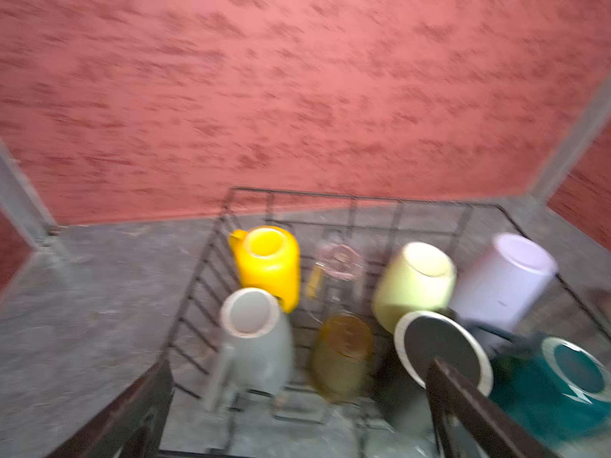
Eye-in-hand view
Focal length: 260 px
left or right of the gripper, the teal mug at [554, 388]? right
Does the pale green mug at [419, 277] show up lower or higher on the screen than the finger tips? higher
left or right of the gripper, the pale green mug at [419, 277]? right
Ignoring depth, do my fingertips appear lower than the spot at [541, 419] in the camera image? no
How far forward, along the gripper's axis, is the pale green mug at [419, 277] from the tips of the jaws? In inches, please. 6.9
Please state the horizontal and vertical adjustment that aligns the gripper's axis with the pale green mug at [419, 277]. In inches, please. right 5.5 and down 3.7
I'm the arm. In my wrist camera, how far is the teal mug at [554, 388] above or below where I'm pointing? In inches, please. down 4.7
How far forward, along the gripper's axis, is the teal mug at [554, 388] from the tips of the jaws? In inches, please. 2.7
